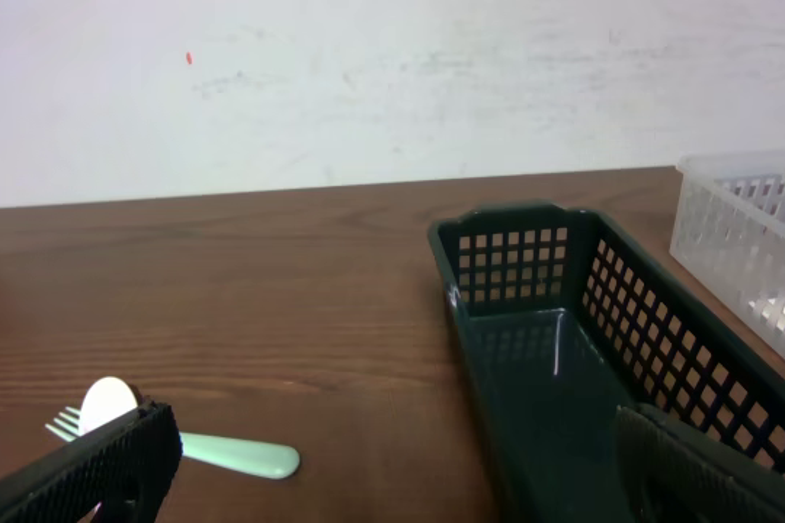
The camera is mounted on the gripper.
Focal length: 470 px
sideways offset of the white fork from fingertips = 0.072 metres left
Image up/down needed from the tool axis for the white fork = down
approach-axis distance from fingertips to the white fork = 0.123 metres
